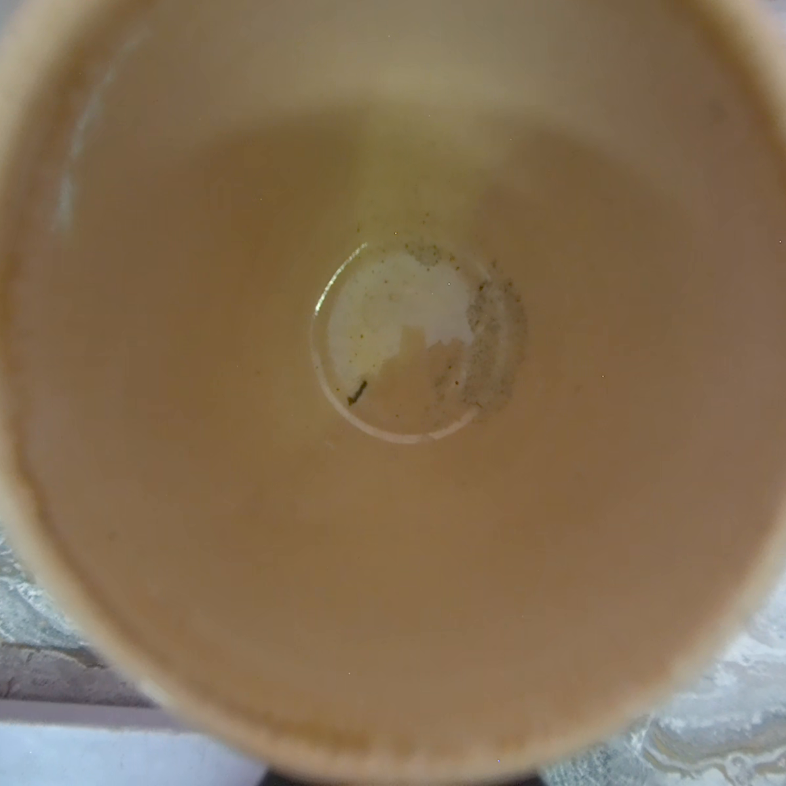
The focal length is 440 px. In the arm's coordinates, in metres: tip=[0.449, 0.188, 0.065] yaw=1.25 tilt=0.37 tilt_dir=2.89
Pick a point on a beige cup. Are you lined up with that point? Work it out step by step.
Beige cup: at (401, 304)
Going straight down, the gripper lands at: (402, 534)
Gap right in the image ~ 0.001 m
Gap up in the image ~ 0.068 m
Image right, in the arm's axes = (cos(yaw), sin(yaw)) = (cos(1.25), sin(1.25)) = (0.315, 0.949)
Image up, in the arm's axes = (-sin(yaw), cos(yaw)) = (-0.949, 0.315)
Move = gap right * image right + gap up * image up = 0.001 * (0.315, 0.949) + 0.068 * (-0.949, 0.315) = (-0.064, 0.022) m
New position = tip + move = (0.449, 0.188) + (-0.064, 0.022) = (0.385, 0.210) m
Length of the move = sqrt((-0.064)**2 + 0.022**2) = 0.068 m
Lined up (within 0.02 m)? 0.068 >= 0.02, so no
